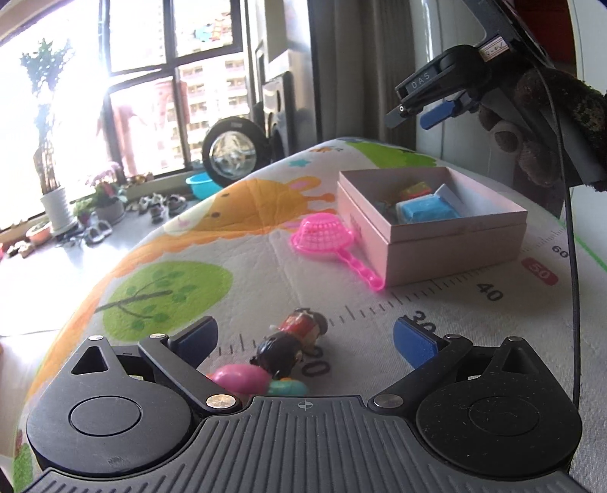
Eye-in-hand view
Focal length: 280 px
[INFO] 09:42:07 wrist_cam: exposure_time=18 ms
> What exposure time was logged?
18 ms
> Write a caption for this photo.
A gripper faces small toys and an open box on a colorful play mat in a bright room.
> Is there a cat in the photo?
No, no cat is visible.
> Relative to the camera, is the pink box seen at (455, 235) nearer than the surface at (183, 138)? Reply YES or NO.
YES.
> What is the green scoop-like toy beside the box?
The scoop-like toy with a handle is pink, not green, and has a lattice-patterned head.
